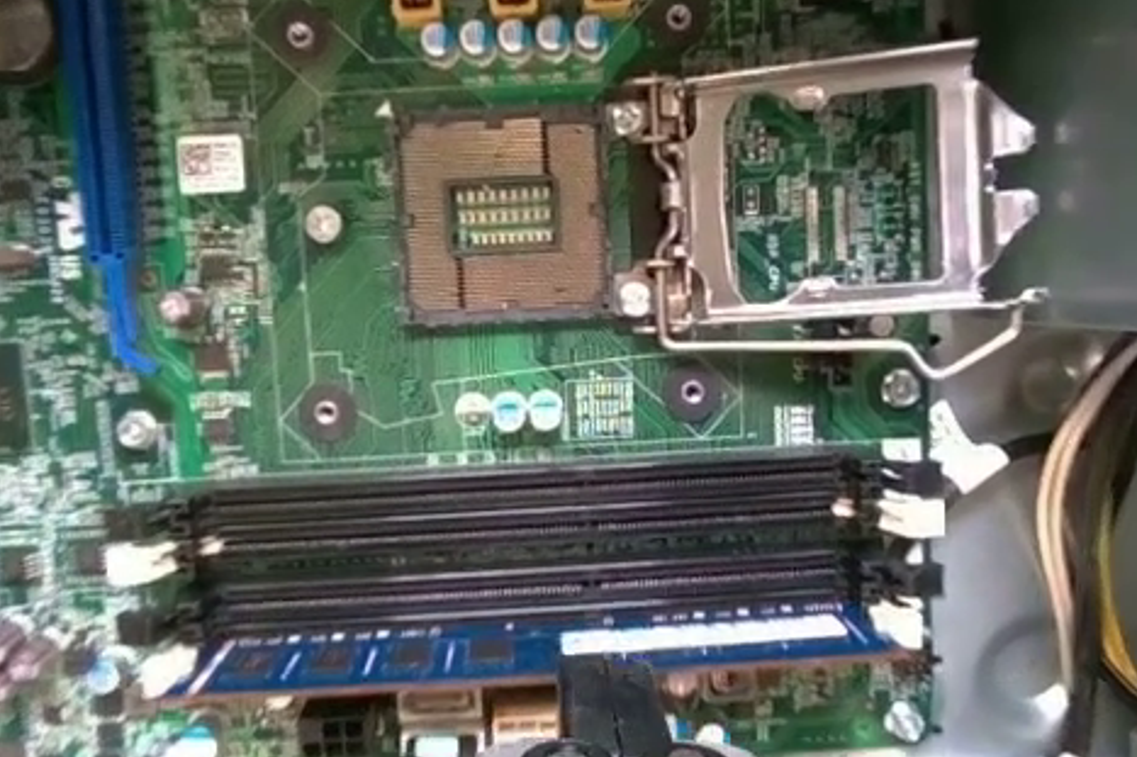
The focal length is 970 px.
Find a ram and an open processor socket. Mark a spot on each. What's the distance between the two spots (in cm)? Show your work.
Ram: at (368, 655), depth ~ 18.9 cm
Open processor socket: at (500, 212), depth ~ 19.4 cm
Difference across the image ~ 9.1 cm
Depth difference = 19.4 - 18.9 = 0.5 cm
Straight-line distance = sqrt(difference across the image**2 + depth difference**2) = sqrt(9.1**2 + 0.5**2) = 9.1 cm
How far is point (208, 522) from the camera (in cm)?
19.3
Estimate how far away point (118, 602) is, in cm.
20.2
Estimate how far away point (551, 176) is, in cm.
19.3
